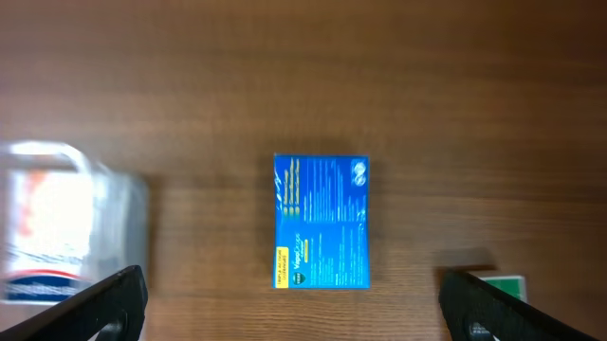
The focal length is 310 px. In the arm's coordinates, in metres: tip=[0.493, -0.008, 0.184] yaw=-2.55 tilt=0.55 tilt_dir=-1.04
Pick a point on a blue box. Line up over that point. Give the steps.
Blue box: at (321, 183)
Where the gripper would land: (294, 234)
Error right in the picture: about 0.022 m
Error up in the picture: about 0.043 m
Picture right, in the arm's axes = (cos(yaw), sin(yaw)) = (cos(-2.55), sin(-2.55)) = (-0.830, -0.558)
Picture up, in the arm's axes = (-sin(yaw), cos(yaw)) = (0.558, -0.830)
Move = error right * picture right + error up * picture up = 0.022 * (-0.830, -0.558) + 0.043 * (0.558, -0.830) = (0.006, -0.048) m
New position = tip + move = (0.493, -0.008) + (0.006, -0.048) = (0.499, -0.056) m
Distance to move = sqrt(0.006^2 + (-0.048)^2) = 0.048 m
Lined up before moving (within 0.02 m)? 0.048 >= 0.02, so no
